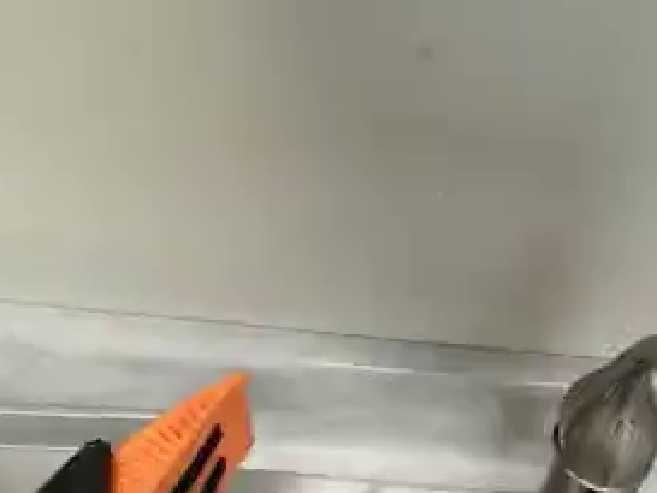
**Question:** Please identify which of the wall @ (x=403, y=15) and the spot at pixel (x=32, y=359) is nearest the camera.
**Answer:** the wall @ (x=403, y=15)

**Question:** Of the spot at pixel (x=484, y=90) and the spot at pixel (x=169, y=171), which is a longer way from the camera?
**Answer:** the spot at pixel (x=169, y=171)

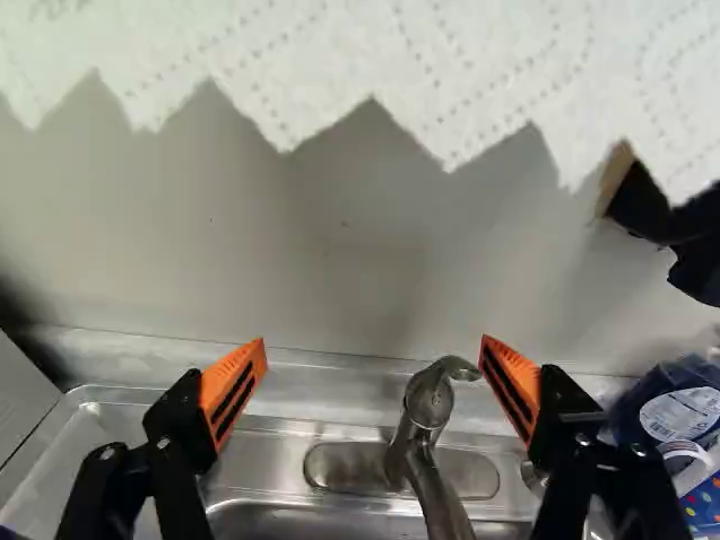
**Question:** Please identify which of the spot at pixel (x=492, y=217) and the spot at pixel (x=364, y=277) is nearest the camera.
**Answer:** the spot at pixel (x=492, y=217)

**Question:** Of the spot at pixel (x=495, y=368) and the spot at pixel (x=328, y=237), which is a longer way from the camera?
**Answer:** the spot at pixel (x=328, y=237)

